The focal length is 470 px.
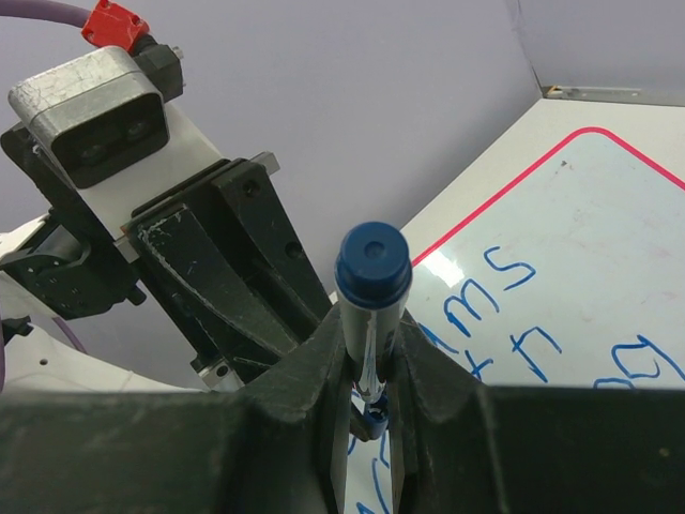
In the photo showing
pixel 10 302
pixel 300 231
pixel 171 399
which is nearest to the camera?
pixel 171 399

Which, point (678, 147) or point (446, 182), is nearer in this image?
point (678, 147)

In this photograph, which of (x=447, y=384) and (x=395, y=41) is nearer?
(x=447, y=384)

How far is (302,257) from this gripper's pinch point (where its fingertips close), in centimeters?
7.1

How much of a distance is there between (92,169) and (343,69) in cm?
63.6

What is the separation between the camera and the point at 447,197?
813 millimetres

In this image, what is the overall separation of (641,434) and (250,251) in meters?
0.193

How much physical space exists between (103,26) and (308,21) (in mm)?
591

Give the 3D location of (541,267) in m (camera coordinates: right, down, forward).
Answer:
(0.173, 0.009, 0.392)

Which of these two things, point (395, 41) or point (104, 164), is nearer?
point (104, 164)

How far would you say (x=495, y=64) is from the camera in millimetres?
858

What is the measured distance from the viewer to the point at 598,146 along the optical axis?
41.7 cm

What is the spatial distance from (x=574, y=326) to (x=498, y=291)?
0.221 ft

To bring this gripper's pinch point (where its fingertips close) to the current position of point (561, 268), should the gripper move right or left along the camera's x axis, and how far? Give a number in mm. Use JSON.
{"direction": "right", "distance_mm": 180}

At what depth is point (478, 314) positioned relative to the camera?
1.296 feet

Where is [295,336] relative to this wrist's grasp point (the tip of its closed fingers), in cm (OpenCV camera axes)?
(-2.8, 1.6, 5.3)

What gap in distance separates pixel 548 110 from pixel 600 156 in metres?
0.462

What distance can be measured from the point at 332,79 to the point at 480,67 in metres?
0.296

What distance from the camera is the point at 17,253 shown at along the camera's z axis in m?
0.325

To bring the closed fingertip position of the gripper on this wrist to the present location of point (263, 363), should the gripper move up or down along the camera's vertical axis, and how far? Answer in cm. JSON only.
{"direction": "down", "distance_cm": 3.2}

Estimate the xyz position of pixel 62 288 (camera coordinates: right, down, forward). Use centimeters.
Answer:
(-18.1, 2.0, 31.4)

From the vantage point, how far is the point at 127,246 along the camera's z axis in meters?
0.200

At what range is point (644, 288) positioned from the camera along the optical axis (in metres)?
0.355

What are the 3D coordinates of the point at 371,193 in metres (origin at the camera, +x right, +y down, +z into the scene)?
(0.055, -0.116, 0.848)

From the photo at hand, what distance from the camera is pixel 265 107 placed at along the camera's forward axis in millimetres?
729

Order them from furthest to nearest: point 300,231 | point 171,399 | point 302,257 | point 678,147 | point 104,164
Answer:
point 300,231, point 678,147, point 302,257, point 104,164, point 171,399

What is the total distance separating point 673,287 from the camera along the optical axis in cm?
34.7
